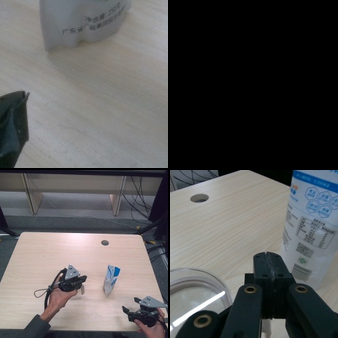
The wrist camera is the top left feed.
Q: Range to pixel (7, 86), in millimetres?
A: 178
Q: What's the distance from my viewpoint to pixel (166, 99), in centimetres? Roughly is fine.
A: 16
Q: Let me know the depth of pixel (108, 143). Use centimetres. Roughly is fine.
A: 14
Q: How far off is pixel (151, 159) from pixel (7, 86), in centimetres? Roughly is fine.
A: 11
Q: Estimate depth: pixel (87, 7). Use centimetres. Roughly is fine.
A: 16
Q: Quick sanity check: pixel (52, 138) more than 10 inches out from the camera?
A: no
